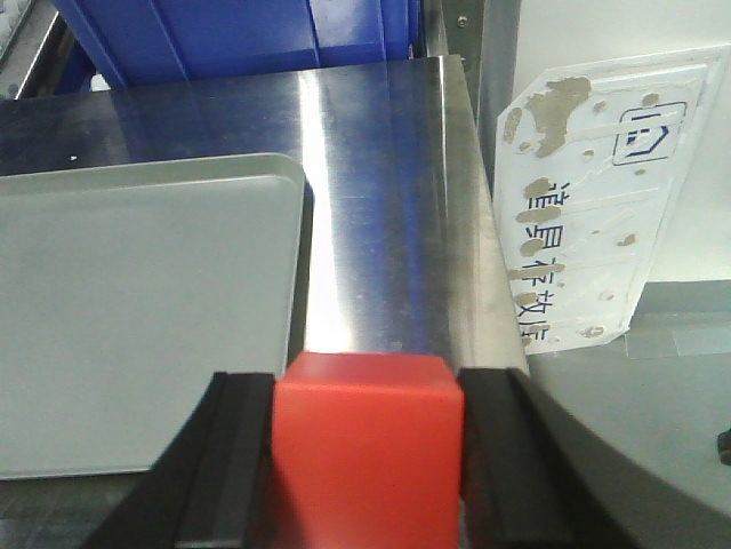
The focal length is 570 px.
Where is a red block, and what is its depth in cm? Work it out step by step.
Location: (367, 437)
Opposite edges: (273, 450), (460, 450)
Size in the image = 460 - 273 = 187 px
Real size ~ 3.1 cm
Depth = focal length * real size / size in the image = 570 * 3.1 / 187 = 9.4 cm
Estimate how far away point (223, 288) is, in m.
0.368
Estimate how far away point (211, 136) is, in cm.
49.8
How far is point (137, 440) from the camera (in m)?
0.306
